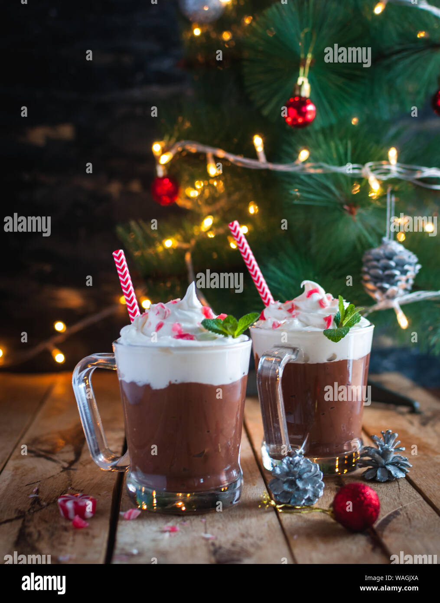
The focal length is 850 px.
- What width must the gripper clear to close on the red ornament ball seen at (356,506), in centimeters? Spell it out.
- three centimetres
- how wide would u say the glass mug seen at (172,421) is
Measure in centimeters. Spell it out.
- ten centimetres
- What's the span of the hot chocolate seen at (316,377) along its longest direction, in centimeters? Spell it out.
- thirteen centimetres
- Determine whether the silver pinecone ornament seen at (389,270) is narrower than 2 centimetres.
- nope
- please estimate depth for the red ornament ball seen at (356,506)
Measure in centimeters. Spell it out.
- forty-nine centimetres
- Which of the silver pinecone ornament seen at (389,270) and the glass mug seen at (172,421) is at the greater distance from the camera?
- the silver pinecone ornament
